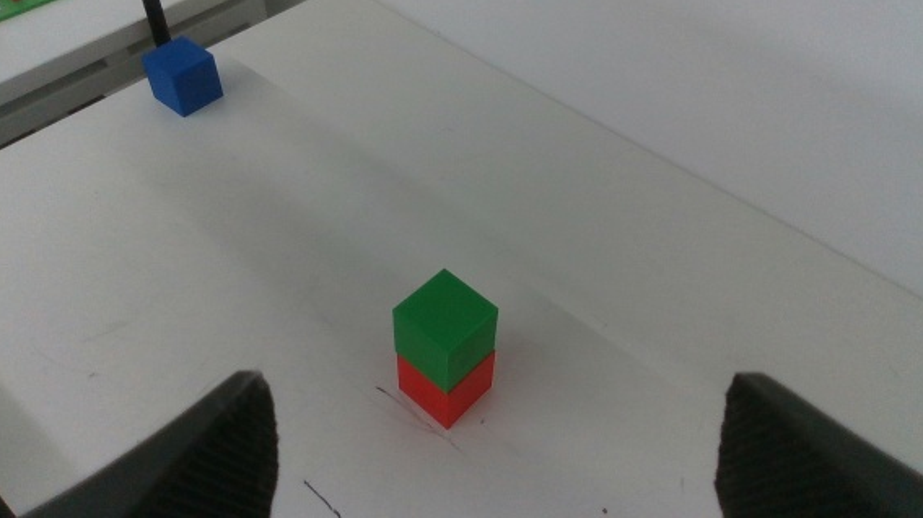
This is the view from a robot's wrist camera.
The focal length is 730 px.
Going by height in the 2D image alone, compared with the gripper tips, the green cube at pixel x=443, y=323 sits higher.
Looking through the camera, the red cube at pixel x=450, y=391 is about 19.6 inches away.
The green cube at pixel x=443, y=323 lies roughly 13.9 inches from the fingertips.
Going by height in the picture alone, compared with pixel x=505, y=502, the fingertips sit higher.
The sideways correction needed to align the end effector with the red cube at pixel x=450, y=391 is 0.6 inches to the left.
